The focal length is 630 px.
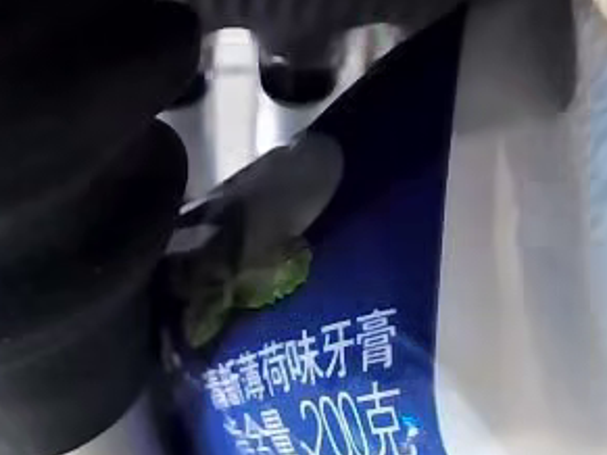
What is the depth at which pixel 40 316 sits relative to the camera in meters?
0.070

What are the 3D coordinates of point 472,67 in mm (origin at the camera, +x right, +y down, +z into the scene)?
(20, -19, 80)

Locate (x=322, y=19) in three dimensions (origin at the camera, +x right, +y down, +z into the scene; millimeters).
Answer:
(2, -29, 92)

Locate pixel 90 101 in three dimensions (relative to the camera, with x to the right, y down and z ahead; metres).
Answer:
(-0.020, -0.012, 0.059)

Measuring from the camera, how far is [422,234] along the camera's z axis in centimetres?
7.7

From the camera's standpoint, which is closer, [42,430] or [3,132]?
[3,132]

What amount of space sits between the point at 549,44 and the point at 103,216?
0.055m

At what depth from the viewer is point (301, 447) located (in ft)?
0.285

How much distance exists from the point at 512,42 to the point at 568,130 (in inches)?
0.50

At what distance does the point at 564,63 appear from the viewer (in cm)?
7.7

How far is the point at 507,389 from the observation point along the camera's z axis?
0.073m

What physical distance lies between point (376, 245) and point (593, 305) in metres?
0.025

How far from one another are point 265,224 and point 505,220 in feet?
0.104

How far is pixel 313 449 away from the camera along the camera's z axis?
8.6 centimetres

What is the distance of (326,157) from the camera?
0.088 metres

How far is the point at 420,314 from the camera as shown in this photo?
0.248ft

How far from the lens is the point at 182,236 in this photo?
3.84 inches

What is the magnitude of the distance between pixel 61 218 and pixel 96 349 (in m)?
0.022

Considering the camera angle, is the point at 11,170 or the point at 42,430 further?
the point at 42,430
